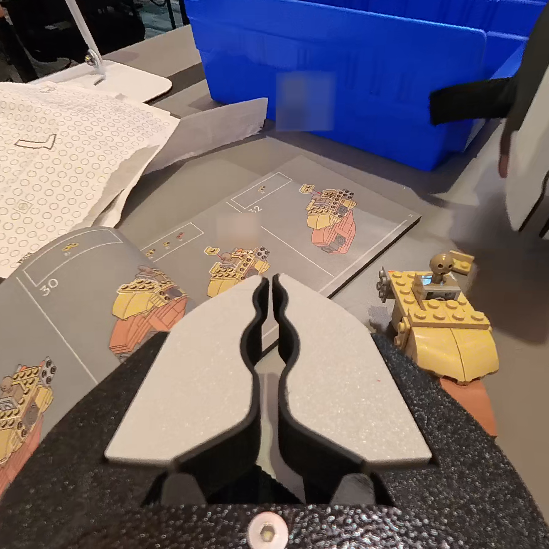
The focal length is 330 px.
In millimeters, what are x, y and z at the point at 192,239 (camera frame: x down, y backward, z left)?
(-25, -251, 62)

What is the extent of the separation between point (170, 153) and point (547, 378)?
1.067 feet

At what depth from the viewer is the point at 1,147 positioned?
27.5cm

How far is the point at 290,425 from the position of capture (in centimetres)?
6.7

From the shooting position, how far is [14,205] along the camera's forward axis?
0.809 feet

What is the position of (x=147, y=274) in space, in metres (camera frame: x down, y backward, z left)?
(0.001, -0.186, 0.071)

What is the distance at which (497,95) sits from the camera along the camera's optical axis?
0.218m

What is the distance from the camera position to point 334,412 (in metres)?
0.070

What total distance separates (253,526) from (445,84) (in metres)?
0.290

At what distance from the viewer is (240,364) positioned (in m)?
0.082

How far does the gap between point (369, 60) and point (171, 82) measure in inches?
10.77

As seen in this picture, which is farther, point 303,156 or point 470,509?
point 303,156

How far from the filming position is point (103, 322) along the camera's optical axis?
16.2 centimetres

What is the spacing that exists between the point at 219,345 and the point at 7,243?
0.226 meters

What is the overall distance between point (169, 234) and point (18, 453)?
0.161 meters

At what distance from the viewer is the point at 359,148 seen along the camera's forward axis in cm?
33.3

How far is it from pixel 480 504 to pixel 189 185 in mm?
296

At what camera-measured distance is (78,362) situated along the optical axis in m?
0.154

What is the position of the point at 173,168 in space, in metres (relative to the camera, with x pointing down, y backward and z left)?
(-0.096, -0.320, 0.094)
